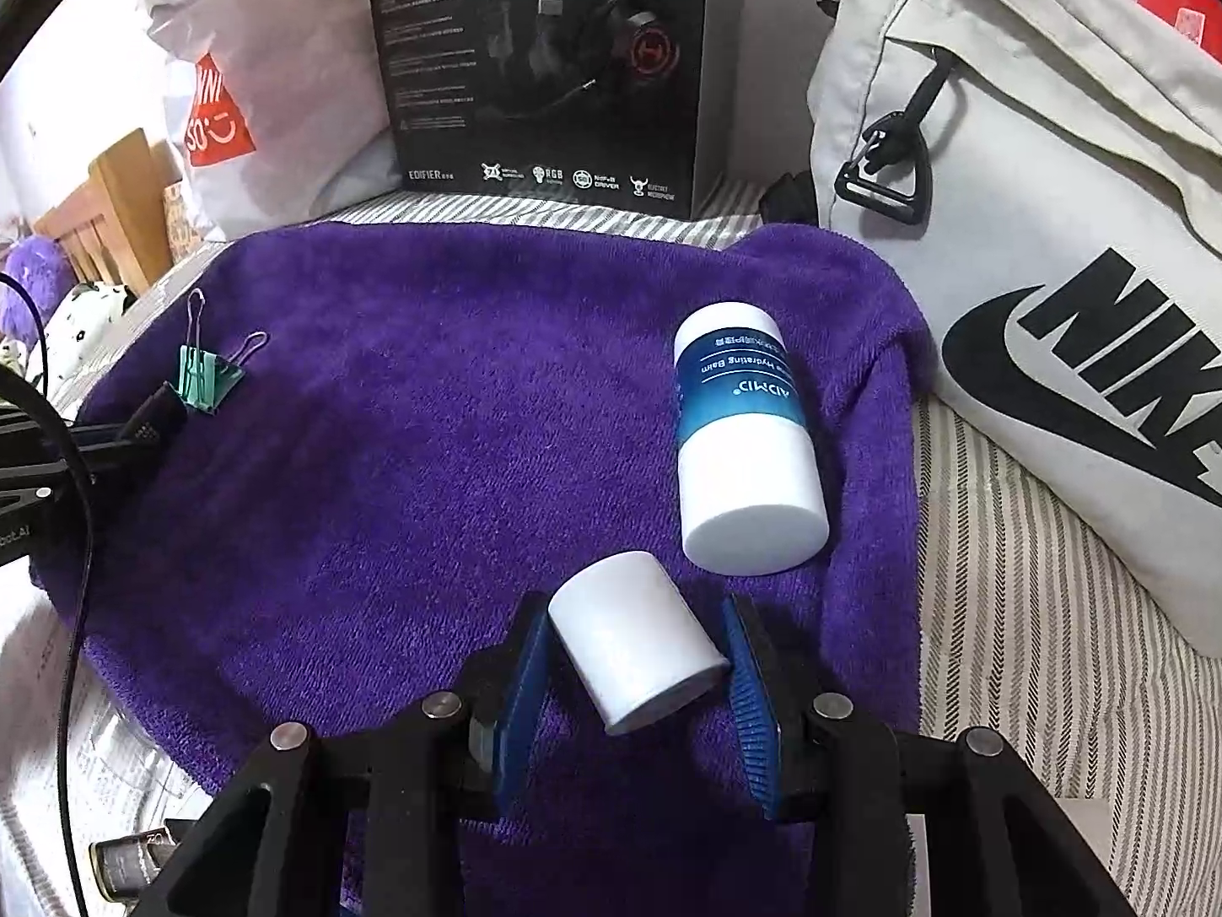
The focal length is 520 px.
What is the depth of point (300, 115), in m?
0.217
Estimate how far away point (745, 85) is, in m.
0.255
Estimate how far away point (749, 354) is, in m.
0.135
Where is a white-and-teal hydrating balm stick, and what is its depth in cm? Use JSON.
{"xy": [745, 440], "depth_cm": 11.8}
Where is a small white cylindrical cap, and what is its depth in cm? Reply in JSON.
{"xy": [636, 639], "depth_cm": 9.7}
